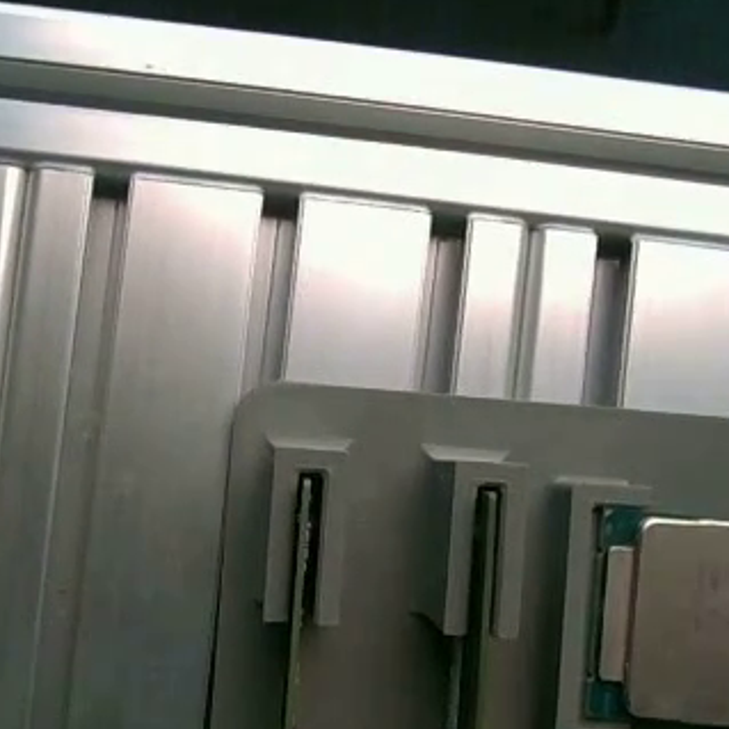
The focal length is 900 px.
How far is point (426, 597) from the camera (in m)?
0.20
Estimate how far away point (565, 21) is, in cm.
108.8
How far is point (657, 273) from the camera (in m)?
0.21
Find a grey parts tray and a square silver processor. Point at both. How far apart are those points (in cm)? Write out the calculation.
Grey parts tray: pixel (414, 590), depth ≈ 20.1 cm
Square silver processor: pixel (718, 618), depth ≈ 18.9 cm
Difference in the image plane ≈ 6.3 cm
Depth difference = 20.1 - 18.9 = 1.2 cm
Straight-line distance = √(difference in the image plane² + depth difference²) = √(6.3² + 1.2²) = 6.4 cm
